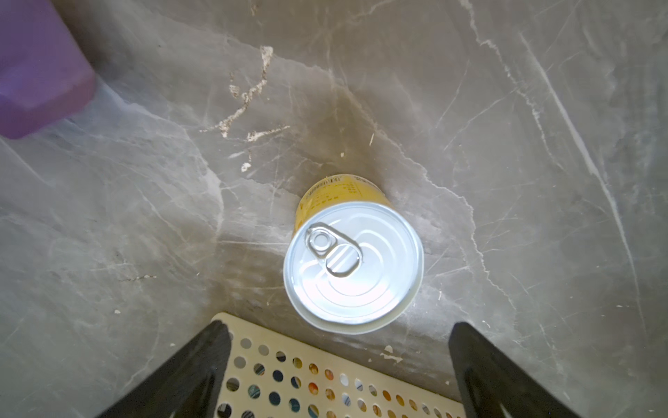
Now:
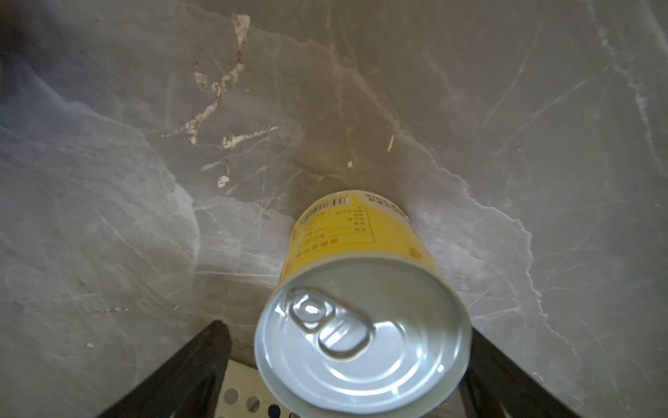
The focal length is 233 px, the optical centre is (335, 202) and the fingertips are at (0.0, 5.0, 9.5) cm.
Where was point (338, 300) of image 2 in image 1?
[339, 234]
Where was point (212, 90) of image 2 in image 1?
[242, 98]
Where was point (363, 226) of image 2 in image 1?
[354, 190]
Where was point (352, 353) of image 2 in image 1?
[348, 273]
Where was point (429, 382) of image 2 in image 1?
[397, 298]
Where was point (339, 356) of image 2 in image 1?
[339, 275]
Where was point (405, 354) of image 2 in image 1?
[382, 275]
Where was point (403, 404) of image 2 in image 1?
[380, 315]
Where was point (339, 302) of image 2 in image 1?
[339, 236]
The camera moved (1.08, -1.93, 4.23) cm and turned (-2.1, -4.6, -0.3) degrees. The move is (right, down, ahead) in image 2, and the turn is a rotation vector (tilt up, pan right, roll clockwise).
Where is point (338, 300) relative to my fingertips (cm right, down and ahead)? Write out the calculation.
Match in image 1: (339, 234)
Lens distortion: small
Without the rotation = (339, 234) rotated by (2.1, 4.6, 0.3) degrees = (358, 226)
Parallax in y = 226 − 300 = -74 px
Pixels from centre = 226 − 202 = 24 px
Depth = (focal length × move down − pixels from centre × move ahead) / parallax = (233 × (-1.93) − 24 × 4.23) / (-74) = (-449.69 − 101.52) / (-74) = -551.21 / (-74) = 7.4 cm
Right of the camera ≈ 0.1 cm
Down from the camera ≈ 2.9 cm
Offset = (right, down, depth) − fingertips = (0.1, 2.9, 7.4) − (0.0, 5.0, 9.5) = (0.1, -2.1, -2.1) cm
Between the fingers? no
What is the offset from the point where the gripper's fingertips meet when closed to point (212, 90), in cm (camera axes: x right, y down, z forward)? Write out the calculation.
Match in image 1: (242, 98)
Lens distortion: small
Without the rotation = (242, 98) rotated by (2.1, 4.6, 0.3) degrees = (262, 90)
Parallax in x = 262 − 212 = 50 px
Pixels from centre = 262 − 335 = -73 px
Depth = (focal length × move right − pixels from centre × move ahead) / parallax = (233 × 1.08 − (-73) × 4.23) / 50 = (251.64 − (-308.79)) / 50 = 560.43 / 50 = 11.2 cm
Right of the camera ≈ -5.9 cm
Down from the camera ≈ -5.1 cm
Offset = (right, down, depth) − fingertips = (-5.9, -5.1, 11.2) − (0.0, 5.0, 9.5) = (-5.9, -10.1, 1.7) cm
Between the fingers? no
